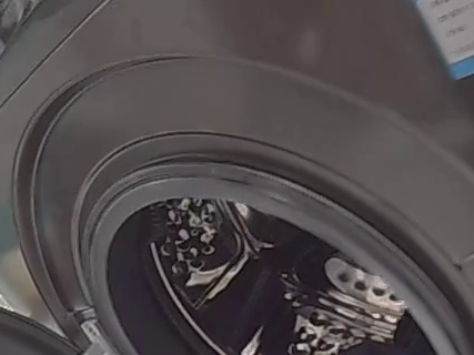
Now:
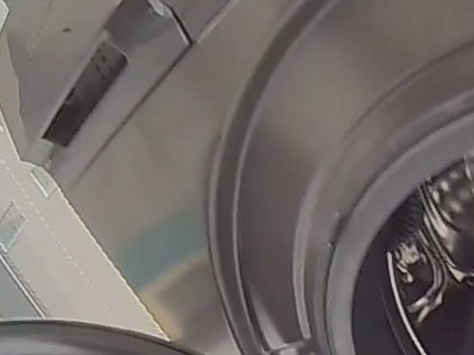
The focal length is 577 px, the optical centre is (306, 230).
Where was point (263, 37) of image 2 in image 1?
[30, 122]
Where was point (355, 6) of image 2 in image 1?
[78, 112]
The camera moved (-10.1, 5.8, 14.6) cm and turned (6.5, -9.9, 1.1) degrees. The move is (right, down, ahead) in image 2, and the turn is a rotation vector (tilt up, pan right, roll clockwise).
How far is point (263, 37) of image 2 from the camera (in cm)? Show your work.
In image 1: (30, 122)
Lens distortion: too large to triangulate
Estimated depth ≈ 24.6 cm
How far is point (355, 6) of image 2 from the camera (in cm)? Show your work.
In image 1: (78, 112)
Lens distortion: too large to triangulate
Estimated depth ≈ 22.0 cm
